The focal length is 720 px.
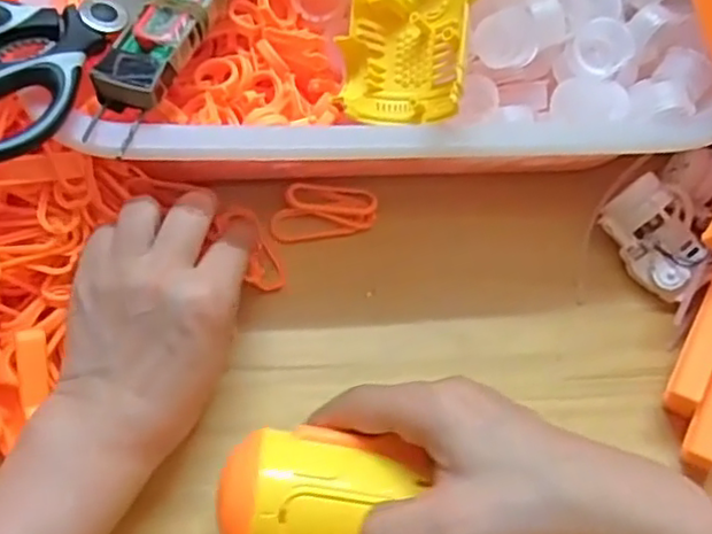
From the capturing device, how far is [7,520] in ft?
0.915

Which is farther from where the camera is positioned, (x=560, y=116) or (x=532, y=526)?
(x=560, y=116)

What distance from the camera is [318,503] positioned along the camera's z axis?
0.292 metres

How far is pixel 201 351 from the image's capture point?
32.0cm

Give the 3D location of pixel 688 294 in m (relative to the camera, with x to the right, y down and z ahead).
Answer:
(0.182, 0.015, 0.405)

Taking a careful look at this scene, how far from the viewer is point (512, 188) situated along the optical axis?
0.431 m

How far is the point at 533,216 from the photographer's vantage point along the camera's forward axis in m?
0.428

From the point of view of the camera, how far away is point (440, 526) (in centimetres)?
26.2

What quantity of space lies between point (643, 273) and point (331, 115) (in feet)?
0.650

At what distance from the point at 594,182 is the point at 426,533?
0.836 ft

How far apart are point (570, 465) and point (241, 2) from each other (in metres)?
0.286

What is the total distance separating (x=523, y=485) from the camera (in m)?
0.265

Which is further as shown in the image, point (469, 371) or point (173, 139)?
point (469, 371)

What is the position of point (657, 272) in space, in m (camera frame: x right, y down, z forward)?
(0.167, 0.003, 0.410)

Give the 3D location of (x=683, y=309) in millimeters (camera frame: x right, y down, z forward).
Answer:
(179, 23, 403)

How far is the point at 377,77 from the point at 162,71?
0.340 ft

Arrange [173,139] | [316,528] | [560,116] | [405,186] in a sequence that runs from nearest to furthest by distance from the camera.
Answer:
[316,528] < [173,139] < [560,116] < [405,186]

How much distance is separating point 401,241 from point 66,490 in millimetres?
222

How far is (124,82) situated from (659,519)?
0.909 ft

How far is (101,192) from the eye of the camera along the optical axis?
1.211ft

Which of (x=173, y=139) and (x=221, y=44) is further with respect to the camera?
(x=221, y=44)

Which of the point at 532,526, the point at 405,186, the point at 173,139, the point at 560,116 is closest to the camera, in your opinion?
the point at 532,526

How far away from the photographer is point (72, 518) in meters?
0.289
